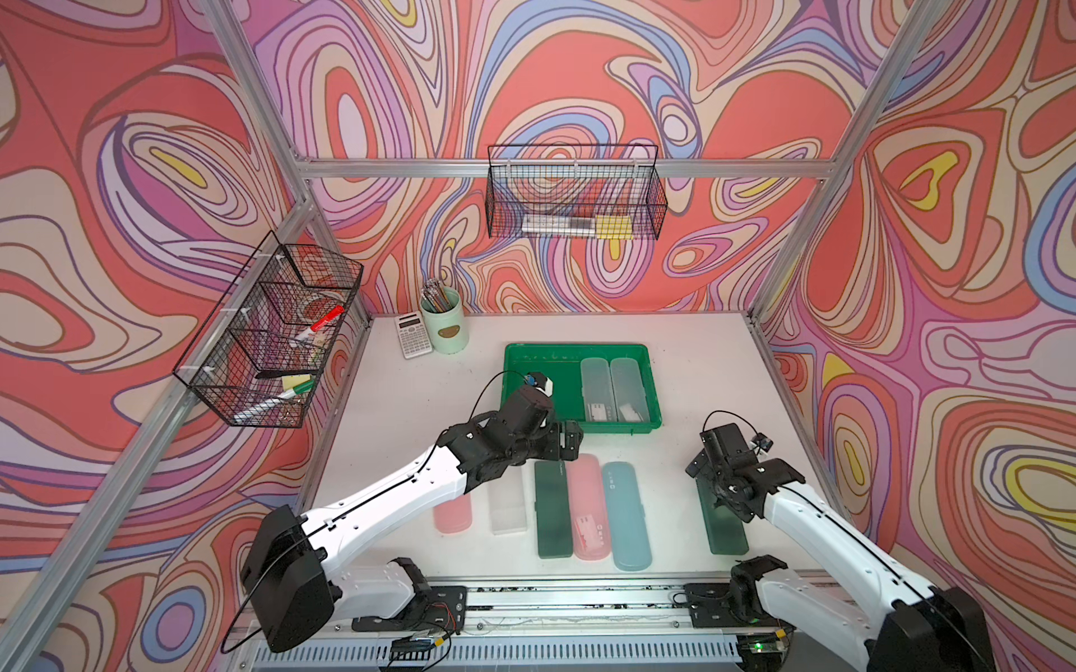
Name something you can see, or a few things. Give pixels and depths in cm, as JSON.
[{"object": "teal pencil case", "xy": [630, 540], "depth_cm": 82.2}, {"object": "yellow box in back basket", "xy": [621, 227], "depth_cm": 93.8}, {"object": "clear box in back basket", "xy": [552, 225], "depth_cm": 83.5}, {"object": "aluminium mounting rail", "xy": [634, 606], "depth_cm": 76.3}, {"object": "pencils in cup", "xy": [433, 293], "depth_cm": 103.9}]
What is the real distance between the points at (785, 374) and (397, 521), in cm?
108.2
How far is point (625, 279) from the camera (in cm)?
118.4
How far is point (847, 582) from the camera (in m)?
0.47
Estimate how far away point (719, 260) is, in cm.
113.5
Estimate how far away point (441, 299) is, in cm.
105.9
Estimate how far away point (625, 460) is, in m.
0.94
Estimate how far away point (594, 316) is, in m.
1.27
